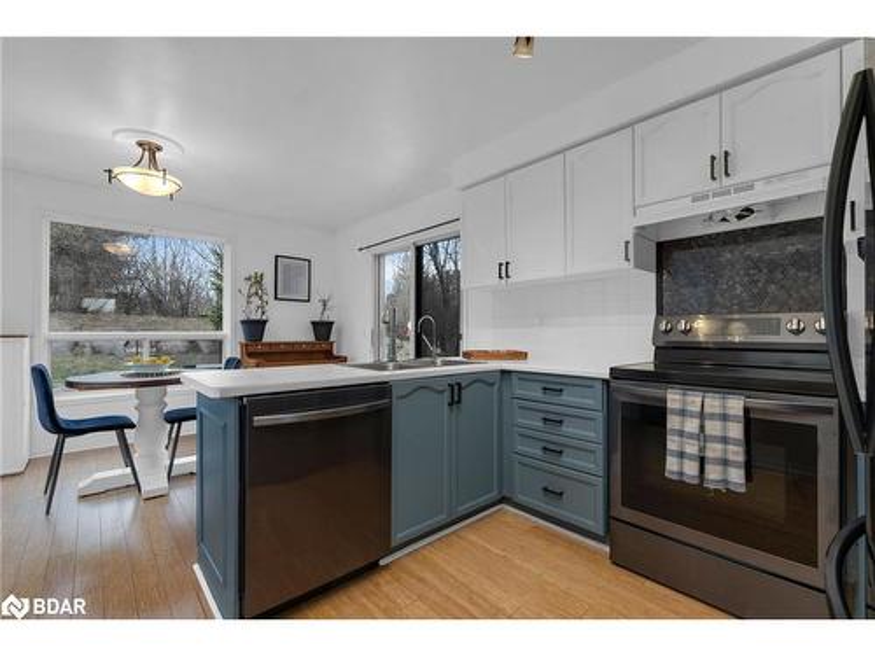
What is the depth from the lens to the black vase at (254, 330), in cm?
441.0
